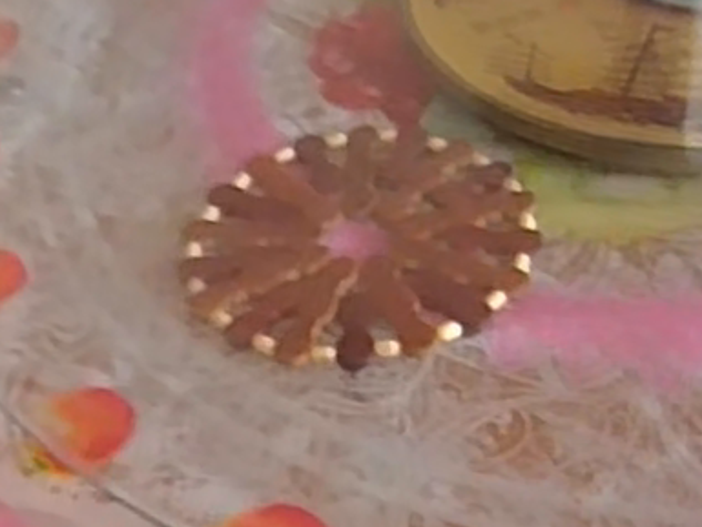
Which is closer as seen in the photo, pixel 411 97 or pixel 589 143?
pixel 589 143

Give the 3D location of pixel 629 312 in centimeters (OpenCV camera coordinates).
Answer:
(11.6, 2.0, 47.7)

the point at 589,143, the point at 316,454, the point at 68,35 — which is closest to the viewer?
the point at 316,454

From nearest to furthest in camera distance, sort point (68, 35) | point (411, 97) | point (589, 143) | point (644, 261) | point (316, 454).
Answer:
point (316, 454)
point (644, 261)
point (589, 143)
point (411, 97)
point (68, 35)

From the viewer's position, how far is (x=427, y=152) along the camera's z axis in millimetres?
571

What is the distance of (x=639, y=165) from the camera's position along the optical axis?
54.1 centimetres

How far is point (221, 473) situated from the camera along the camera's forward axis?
0.452m

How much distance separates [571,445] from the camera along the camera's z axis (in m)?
0.437

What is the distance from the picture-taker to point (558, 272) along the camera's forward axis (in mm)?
502

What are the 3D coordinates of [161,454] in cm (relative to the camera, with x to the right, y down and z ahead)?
(-7.4, 7.6, 46.4)

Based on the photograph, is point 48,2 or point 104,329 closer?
point 104,329

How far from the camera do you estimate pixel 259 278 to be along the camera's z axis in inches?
20.34

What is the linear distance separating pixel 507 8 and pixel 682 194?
0.511ft

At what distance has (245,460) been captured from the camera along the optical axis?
0.455 m

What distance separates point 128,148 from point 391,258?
17.1 centimetres

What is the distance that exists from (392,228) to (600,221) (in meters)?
0.095

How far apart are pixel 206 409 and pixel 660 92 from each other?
0.857ft

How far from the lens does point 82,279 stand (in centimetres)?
54.8

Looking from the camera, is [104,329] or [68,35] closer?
[104,329]

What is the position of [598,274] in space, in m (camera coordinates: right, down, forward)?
(0.107, 0.004, 0.497)

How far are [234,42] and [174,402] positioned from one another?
260 mm

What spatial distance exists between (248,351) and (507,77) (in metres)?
0.199

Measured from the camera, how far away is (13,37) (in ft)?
2.310
